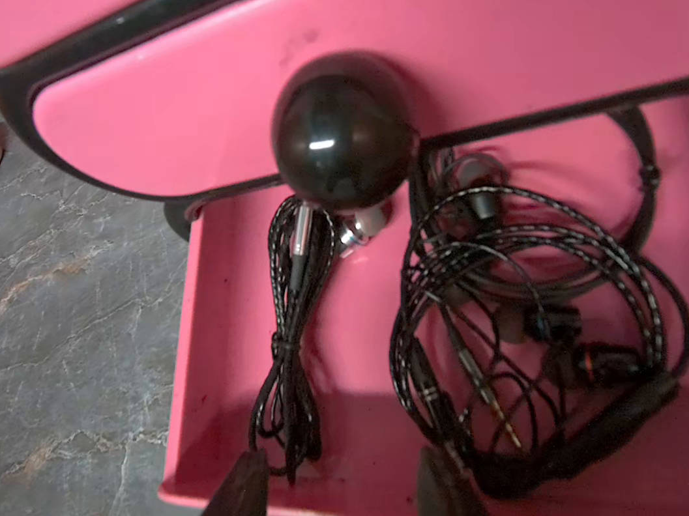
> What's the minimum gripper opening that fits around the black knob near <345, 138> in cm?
About 2.6 centimetres.
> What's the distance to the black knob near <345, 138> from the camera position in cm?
About 8.1 centimetres.
